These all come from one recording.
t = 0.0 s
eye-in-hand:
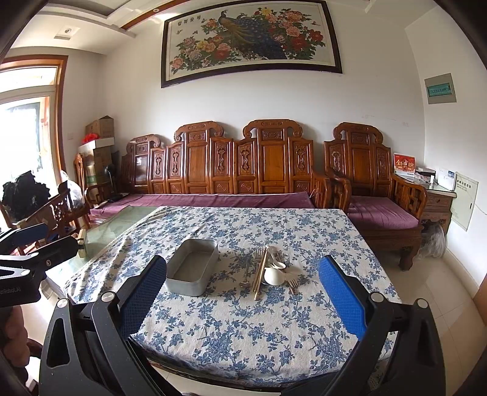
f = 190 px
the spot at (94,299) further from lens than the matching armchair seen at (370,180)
No
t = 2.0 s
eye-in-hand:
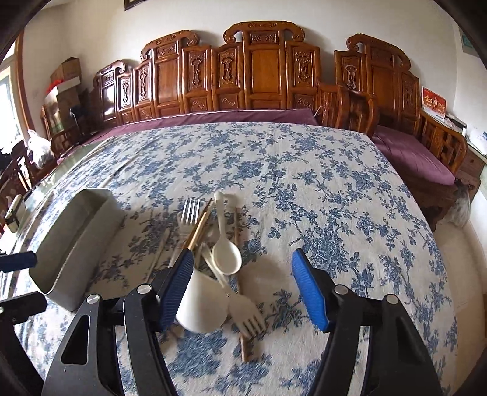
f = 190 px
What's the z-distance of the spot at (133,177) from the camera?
About 0.38 m
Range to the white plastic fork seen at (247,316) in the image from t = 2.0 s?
About 0.15 m
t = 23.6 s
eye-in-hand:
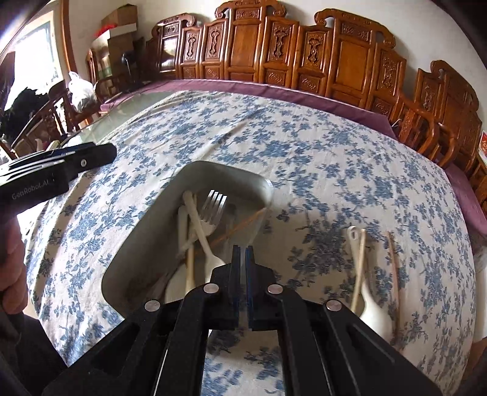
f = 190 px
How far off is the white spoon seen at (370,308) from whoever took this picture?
About 0.15 m
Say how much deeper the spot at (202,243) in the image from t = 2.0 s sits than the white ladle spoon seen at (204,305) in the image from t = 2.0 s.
About 0.09 m
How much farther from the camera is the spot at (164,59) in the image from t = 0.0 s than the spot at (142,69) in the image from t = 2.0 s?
0.41 m
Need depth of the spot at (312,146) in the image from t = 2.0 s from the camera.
About 0.42 m
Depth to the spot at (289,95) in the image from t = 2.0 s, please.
About 1.00 m
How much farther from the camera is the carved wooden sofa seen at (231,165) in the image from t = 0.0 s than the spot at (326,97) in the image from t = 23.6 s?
0.74 m
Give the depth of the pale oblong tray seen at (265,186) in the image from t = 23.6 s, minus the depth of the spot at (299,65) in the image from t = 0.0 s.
-1.07 m
